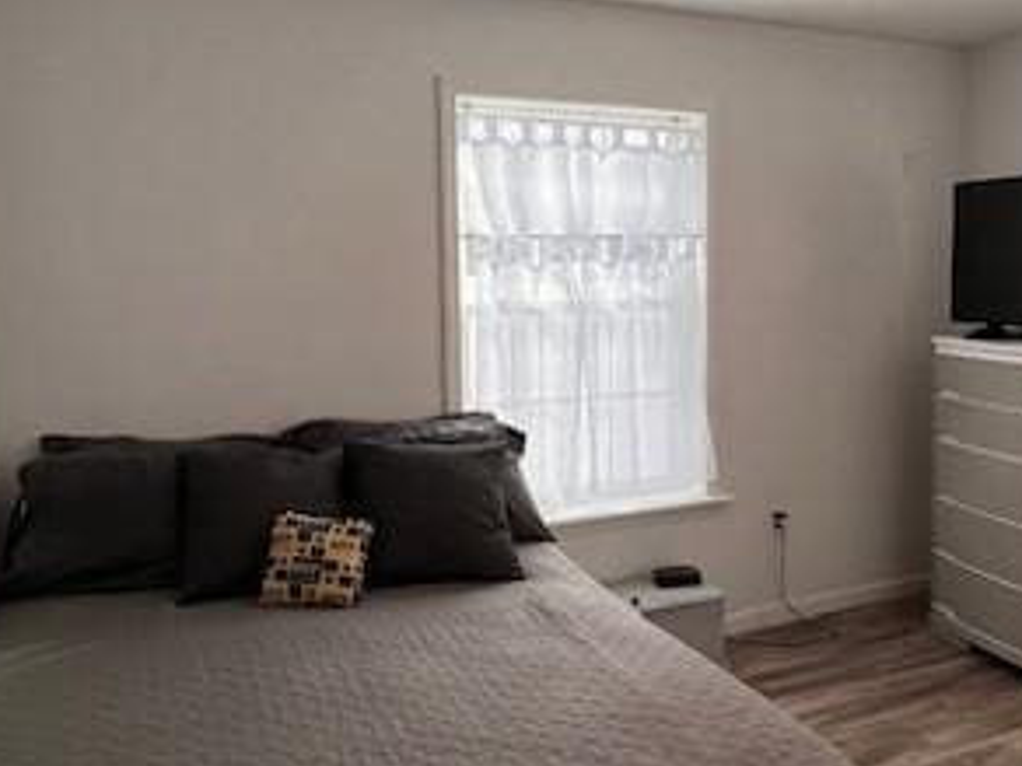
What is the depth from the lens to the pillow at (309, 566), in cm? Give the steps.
Edge pixels: (266, 560), (369, 560)
Real size across the view ≈ 26.2 cm
Apparent size = 369 − 266 = 103 px
Focal length ≈ 950 px
Distance from the camera = focal length × real size / apparent size = 950 × 26.2 / 103 = 241.7 cm
